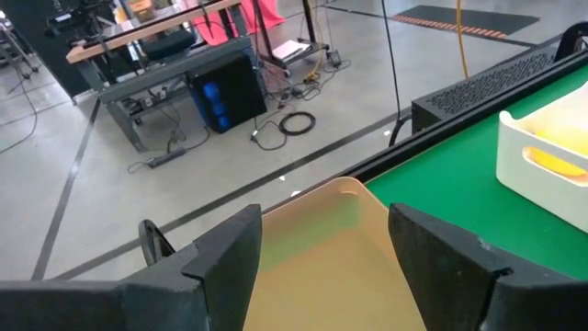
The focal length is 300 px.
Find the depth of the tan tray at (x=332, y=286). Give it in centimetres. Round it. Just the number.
29
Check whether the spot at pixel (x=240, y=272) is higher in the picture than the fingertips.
no
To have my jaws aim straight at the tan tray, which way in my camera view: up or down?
down
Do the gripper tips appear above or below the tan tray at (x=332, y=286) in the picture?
above
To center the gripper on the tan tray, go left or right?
right
